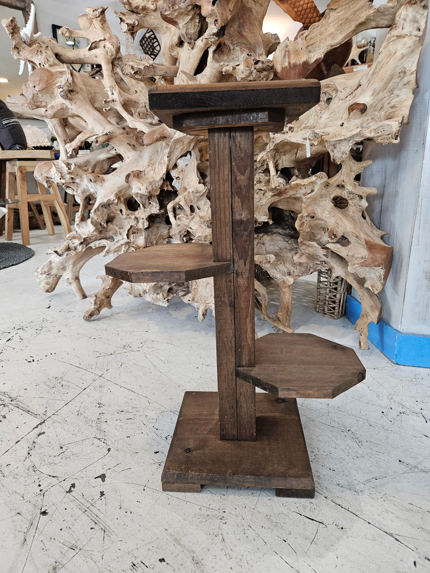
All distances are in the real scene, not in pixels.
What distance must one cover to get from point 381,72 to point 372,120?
0.54 feet

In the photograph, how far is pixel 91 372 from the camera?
158 centimetres

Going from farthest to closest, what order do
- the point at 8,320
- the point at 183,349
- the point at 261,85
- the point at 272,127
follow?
the point at 8,320 → the point at 183,349 → the point at 272,127 → the point at 261,85

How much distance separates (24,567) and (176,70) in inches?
80.7

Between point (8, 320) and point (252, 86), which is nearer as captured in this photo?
point (252, 86)

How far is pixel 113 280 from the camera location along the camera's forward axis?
211 centimetres

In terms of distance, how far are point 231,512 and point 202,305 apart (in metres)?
1.01

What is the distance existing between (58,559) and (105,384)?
70cm

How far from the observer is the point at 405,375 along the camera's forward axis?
1508mm

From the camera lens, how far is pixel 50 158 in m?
4.24

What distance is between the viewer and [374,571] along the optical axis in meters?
0.79

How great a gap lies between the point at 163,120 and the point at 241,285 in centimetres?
44

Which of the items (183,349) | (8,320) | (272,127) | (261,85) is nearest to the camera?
(261,85)

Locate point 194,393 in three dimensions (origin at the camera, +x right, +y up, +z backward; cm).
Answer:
(-7, -36, -131)

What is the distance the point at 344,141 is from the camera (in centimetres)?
150

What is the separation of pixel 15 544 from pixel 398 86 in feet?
5.96

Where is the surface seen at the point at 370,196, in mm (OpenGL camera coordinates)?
(722, 420, -1808)

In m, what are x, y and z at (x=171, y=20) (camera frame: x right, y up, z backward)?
(-0.18, 1.08, -1.57)

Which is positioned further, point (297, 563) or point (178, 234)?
point (178, 234)

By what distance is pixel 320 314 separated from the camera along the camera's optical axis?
2154mm

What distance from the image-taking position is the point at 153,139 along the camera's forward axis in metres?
1.77

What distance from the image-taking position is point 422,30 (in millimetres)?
1388

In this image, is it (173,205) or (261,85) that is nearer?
(261,85)
